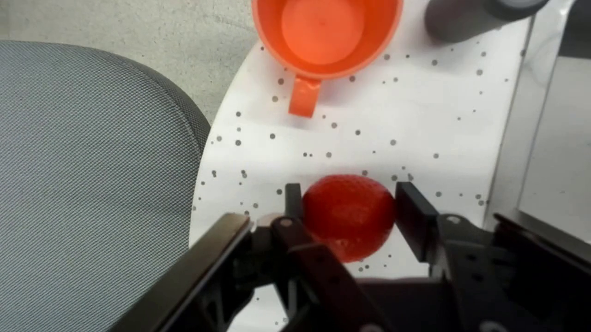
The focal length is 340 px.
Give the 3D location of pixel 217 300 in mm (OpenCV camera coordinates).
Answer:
(-22, 37, 94)

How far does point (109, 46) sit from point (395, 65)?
716 millimetres

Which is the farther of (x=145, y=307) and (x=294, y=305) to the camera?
(x=294, y=305)

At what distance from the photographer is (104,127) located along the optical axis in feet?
0.933

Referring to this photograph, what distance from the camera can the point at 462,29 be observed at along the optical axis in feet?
0.476

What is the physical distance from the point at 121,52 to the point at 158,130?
0.534 metres

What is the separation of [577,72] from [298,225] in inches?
9.07

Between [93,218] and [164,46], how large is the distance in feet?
1.663

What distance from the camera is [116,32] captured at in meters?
0.700

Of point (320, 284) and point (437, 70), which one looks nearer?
point (320, 284)

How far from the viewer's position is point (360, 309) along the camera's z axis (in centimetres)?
7.4

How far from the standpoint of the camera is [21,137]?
0.956 feet

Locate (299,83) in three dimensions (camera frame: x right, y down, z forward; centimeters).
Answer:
(0.2, -3.5, 14.4)

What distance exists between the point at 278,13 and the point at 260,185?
9.0cm

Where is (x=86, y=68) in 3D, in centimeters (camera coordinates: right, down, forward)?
(-17.5, -8.2, 28.5)

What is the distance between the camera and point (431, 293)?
9.1cm

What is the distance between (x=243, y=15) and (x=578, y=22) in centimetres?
59.9

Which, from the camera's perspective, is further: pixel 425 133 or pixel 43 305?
pixel 43 305

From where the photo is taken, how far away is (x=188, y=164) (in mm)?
286

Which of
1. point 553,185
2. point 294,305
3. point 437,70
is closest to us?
point 294,305

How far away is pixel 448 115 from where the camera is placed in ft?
0.581

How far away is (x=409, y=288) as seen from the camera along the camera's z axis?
0.093m

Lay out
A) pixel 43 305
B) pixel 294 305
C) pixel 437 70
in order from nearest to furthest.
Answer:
pixel 294 305, pixel 437 70, pixel 43 305
